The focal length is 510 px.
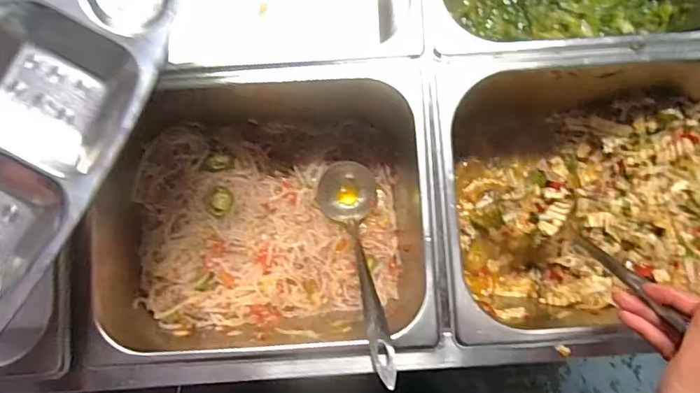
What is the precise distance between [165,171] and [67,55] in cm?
20.3

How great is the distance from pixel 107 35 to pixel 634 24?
21.99 inches

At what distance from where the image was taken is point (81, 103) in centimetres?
37.7

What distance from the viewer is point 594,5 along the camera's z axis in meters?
0.59

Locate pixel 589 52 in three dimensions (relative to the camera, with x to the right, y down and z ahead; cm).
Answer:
(22.8, -13.7, 48.0)

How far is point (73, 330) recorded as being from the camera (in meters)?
0.45

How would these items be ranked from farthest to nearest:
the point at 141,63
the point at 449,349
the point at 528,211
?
the point at 528,211 → the point at 449,349 → the point at 141,63

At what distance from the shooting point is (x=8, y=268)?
14.31 inches

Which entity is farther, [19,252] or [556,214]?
[556,214]

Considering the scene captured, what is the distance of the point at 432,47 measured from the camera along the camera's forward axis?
48.3 centimetres

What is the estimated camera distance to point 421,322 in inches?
17.77

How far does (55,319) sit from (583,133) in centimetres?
57.5

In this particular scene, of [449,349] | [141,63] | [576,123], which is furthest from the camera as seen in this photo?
[576,123]

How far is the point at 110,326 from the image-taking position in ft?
1.53

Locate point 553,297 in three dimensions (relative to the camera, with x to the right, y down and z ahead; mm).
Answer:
(214, 106, 532)

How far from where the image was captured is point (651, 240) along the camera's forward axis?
51.5 centimetres

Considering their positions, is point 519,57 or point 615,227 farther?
point 615,227

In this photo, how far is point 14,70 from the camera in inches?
14.45

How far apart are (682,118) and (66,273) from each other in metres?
0.63

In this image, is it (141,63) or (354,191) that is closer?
(141,63)

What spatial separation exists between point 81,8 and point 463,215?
42.2 centimetres

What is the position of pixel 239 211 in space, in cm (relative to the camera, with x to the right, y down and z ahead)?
(-12.5, 1.7, 57.1)

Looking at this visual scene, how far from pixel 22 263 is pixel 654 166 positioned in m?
0.61
